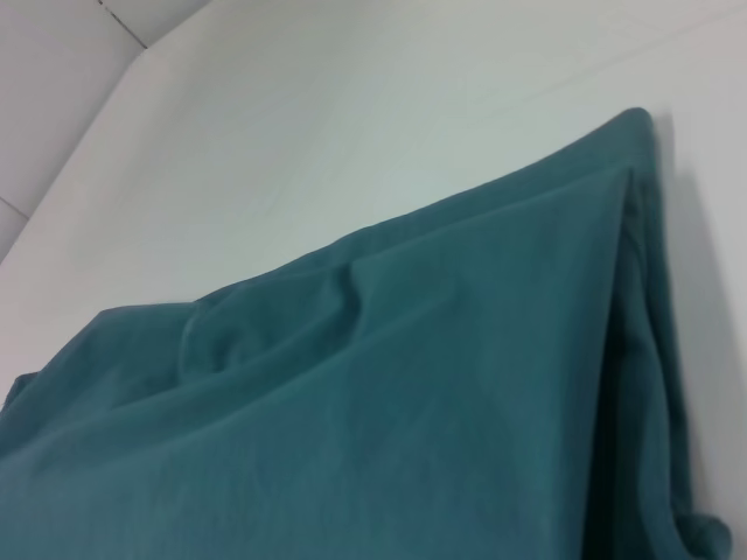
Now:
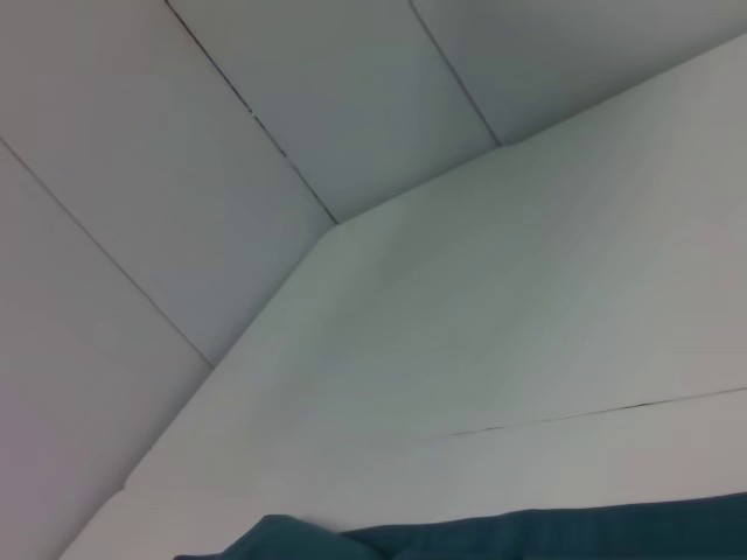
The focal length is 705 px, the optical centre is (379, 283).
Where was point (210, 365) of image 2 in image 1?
[25, 216]
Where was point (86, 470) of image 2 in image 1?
out of view
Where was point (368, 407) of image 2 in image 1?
[182, 215]
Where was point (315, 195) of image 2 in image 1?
[114, 19]
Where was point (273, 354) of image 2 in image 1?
[88, 191]
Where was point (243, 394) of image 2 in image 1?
[60, 236]
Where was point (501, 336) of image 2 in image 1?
[306, 118]
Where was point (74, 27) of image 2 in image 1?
out of view
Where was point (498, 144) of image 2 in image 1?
out of view
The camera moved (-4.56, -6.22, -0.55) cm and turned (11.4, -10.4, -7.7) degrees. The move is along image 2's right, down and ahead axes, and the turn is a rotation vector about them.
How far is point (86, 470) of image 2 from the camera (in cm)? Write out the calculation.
Match in image 1: out of view, so can't triangulate
Estimated depth ≈ 91.5 cm
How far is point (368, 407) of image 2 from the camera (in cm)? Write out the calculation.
Match in image 1: (182, 215)
Lens distortion: small
Corrected for the turn = (182, 215) rotated by (-11.4, 10.4, 7.7) degrees = (316, 339)
Shift in y = 339 − 407 = -68 px
Pixels from centre = 339 − 283 = 56 px
Depth = (focal length × move down − pixels from centre × move ahead) ÷ shift = (705 × (-6.22) − 56 × (-0.55)) ÷ (-68) = (-4385.1 − (-30.8)) ÷ (-68) = -4354.3 ÷ (-68) = 64.0 cm
